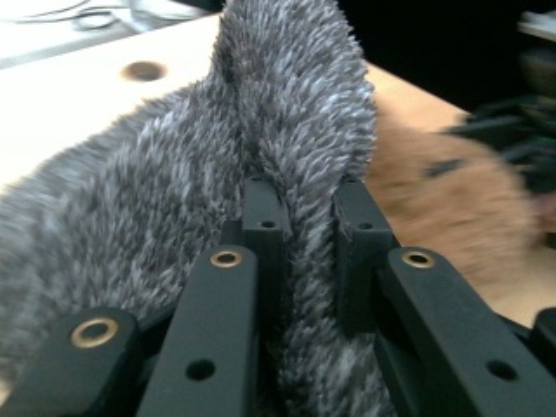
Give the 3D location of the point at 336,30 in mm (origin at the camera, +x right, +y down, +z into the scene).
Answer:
(17, -52, 110)

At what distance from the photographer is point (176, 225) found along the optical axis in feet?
0.386

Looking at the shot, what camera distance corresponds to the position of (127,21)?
1.732 metres

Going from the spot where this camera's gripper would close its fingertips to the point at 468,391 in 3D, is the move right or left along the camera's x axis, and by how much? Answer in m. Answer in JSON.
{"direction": "right", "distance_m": 0.020}

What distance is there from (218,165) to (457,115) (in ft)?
1.314

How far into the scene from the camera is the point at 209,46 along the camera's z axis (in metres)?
0.495

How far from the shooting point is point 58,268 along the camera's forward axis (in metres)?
0.113

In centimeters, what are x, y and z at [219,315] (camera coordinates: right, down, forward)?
(-0.9, 1.7, 6.1)

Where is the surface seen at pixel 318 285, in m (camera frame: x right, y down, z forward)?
(0.010, 0.018, 0.089)

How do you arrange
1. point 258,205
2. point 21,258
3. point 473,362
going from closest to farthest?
1. point 473,362
2. point 258,205
3. point 21,258

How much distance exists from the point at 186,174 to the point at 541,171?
20.9 cm

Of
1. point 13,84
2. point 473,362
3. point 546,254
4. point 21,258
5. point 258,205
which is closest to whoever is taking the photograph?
point 473,362

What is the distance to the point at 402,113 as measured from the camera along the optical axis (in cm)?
43.2

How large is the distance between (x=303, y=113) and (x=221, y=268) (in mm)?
50

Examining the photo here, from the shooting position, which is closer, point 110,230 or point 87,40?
point 110,230

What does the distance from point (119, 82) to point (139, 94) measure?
3.6 cm

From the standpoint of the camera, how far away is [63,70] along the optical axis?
0.419 m

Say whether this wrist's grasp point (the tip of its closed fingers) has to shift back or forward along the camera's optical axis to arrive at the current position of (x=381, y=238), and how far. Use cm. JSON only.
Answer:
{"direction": "back", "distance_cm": 2.6}

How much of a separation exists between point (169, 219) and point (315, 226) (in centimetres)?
5.0

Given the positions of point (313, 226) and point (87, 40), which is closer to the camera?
point (313, 226)

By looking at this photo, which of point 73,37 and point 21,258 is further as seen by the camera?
point 73,37

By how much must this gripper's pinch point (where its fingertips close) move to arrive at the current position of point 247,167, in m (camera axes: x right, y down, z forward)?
(-0.014, -0.008, 0.007)

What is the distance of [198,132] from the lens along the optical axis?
0.126 meters

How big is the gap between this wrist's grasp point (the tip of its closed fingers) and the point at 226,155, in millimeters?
28

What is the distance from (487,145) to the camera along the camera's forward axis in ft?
0.852

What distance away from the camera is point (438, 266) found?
74 mm

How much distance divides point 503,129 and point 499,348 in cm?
24.4
